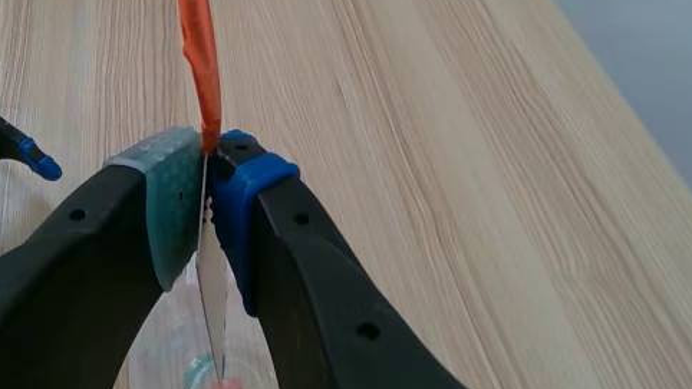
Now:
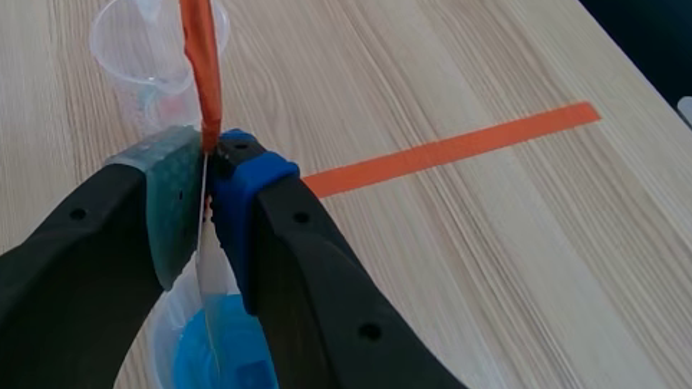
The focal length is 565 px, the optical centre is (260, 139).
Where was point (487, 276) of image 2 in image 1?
out of view
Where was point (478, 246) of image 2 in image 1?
out of view
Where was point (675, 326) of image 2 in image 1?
out of view
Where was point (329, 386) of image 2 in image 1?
on the gripper
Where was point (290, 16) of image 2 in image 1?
[383, 261]
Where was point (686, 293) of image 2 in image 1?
out of view
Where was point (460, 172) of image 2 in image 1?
out of view
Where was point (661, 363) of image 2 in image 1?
out of view
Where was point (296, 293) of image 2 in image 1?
on the gripper
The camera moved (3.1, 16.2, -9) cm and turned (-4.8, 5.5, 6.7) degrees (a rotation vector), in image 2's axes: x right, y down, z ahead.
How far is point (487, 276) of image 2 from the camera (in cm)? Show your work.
Match in image 1: out of view, so can't triangulate
Depth by eye ≈ 38.5 cm
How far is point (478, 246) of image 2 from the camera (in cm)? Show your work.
Match in image 1: out of view, so can't triangulate
Depth by eye ≈ 39.7 cm
